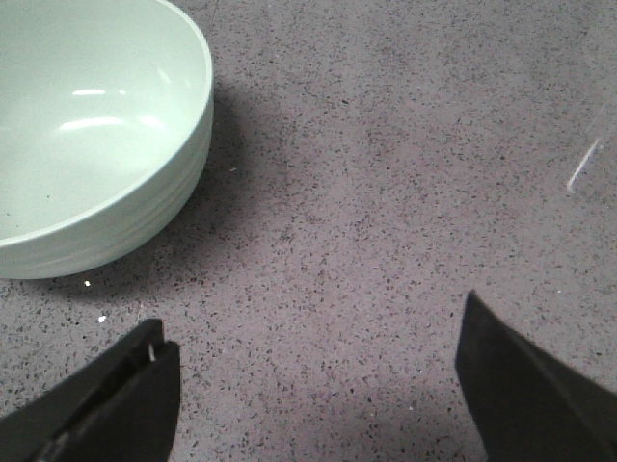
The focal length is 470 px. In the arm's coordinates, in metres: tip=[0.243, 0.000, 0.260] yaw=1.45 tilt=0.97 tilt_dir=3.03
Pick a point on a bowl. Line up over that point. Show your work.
Bowl: at (106, 79)
Spot straight below the gripper: (326, 453)
Offset right in the image ≈ -0.147 m
Offset up in the image ≈ 0.237 m
Image right, in the arm's axes = (cos(yaw), sin(yaw)) = (cos(1.45), sin(1.45)) = (0.121, 0.993)
Image up, in the arm's axes = (-sin(yaw), cos(yaw)) = (-0.993, 0.121)
Move = offset right × image right + offset up × image up = -0.147 × (0.121, 0.993) + 0.237 × (-0.993, 0.121) = (-0.253, -0.117) m
New position = tip + move = (0.243, 0.000) + (-0.253, -0.117) = (-0.010, -0.117) m
Length of the move = √((-0.253)² + (-0.117)²) = 0.279 m
Already lined up (within 0.02 m)? 0.279 ≥ 0.02, so no
